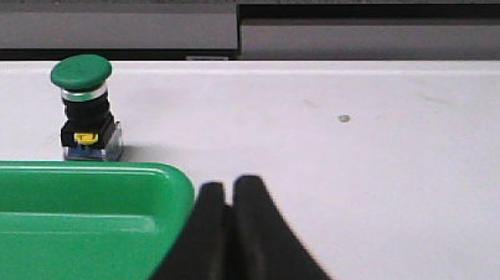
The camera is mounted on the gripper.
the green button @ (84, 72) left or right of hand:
left
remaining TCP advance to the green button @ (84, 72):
10 inches
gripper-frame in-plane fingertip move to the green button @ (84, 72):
4 inches left, 3 inches down
